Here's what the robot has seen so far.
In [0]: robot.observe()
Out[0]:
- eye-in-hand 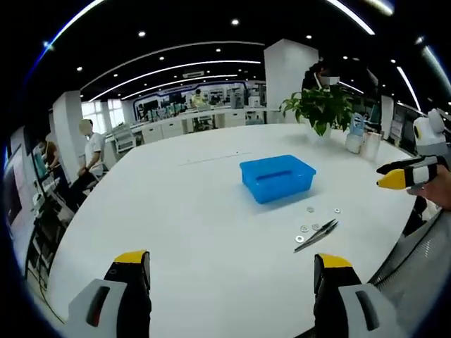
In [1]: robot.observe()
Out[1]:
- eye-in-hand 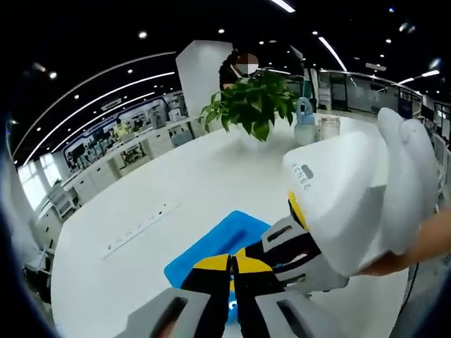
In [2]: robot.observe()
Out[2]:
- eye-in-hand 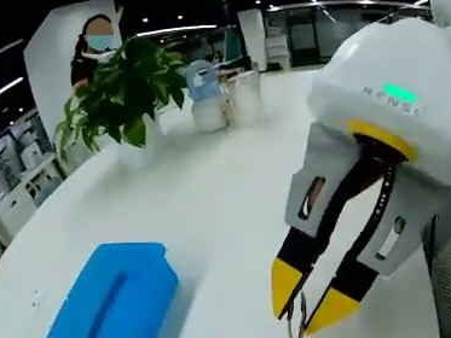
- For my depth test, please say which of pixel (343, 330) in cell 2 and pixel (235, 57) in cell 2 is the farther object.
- pixel (235, 57) in cell 2
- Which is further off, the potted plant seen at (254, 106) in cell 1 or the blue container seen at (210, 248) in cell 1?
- the potted plant
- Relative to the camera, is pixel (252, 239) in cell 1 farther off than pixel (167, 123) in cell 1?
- no
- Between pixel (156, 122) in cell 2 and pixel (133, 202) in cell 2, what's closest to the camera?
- pixel (133, 202) in cell 2
